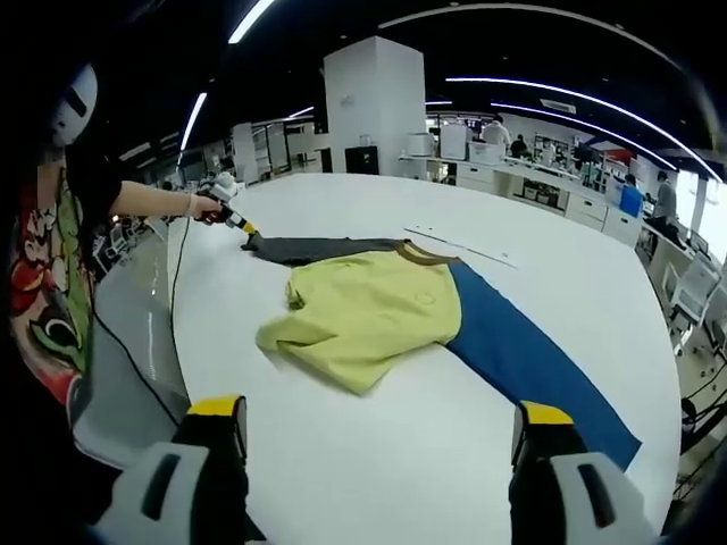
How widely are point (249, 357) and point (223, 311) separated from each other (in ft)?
0.462

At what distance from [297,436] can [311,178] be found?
5.107ft

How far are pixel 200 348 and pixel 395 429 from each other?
1.019 feet

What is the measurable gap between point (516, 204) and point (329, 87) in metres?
3.151

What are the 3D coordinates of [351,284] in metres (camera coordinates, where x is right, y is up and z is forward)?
(-0.041, 0.006, 0.379)

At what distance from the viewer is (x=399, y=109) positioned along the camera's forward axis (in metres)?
2.421

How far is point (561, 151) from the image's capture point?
3.607 m

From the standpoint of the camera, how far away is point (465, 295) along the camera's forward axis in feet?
1.187

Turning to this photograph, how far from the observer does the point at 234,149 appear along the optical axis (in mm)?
4324

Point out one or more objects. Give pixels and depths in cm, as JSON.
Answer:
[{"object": "desk", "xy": [342, 453], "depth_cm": 18.5}]

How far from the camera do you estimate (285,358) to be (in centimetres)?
28.3

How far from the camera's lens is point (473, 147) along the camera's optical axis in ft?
6.438

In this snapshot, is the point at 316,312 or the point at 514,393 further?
the point at 316,312

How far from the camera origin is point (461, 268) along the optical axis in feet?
1.389

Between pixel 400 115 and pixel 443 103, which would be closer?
pixel 400 115

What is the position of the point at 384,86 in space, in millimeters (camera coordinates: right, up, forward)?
(86, 2434, 2125)

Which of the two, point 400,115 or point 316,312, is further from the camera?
point 400,115

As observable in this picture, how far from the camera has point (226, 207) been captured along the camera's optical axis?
0.524 meters
